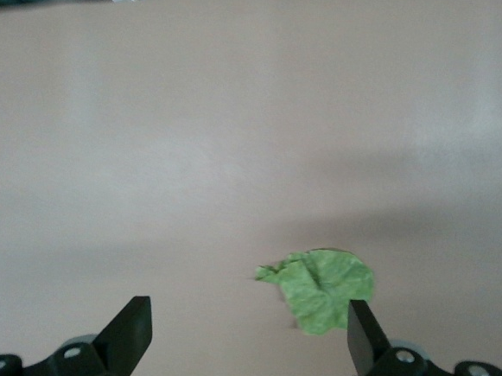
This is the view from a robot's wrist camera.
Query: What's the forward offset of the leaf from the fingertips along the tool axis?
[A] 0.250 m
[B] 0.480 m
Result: [A]
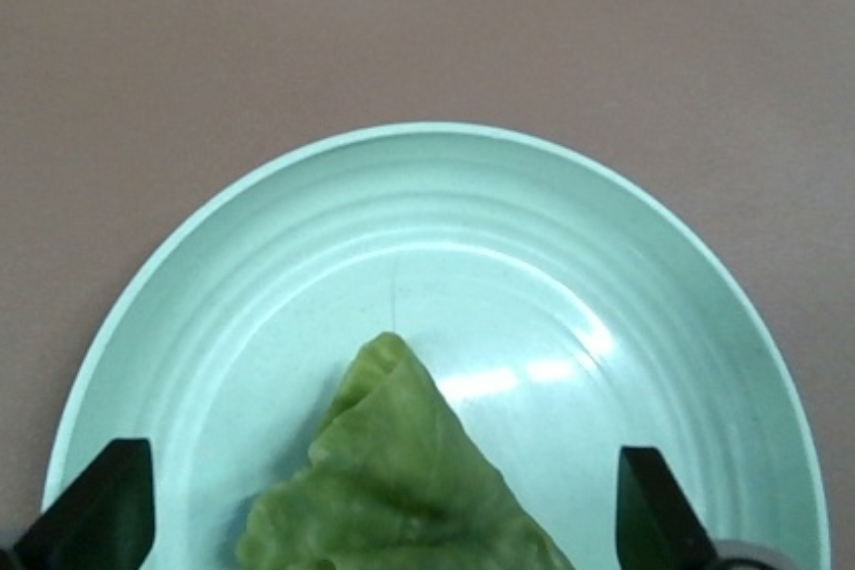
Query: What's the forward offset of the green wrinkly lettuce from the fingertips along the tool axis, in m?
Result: 0.011 m
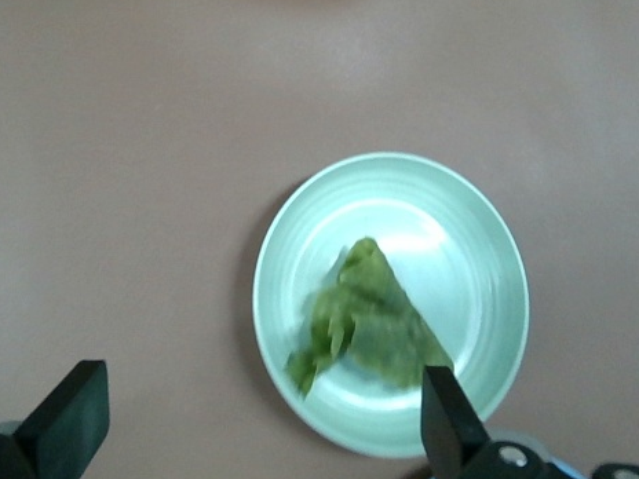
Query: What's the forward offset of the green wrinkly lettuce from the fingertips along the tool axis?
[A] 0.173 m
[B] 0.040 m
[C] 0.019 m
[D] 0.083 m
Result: [A]
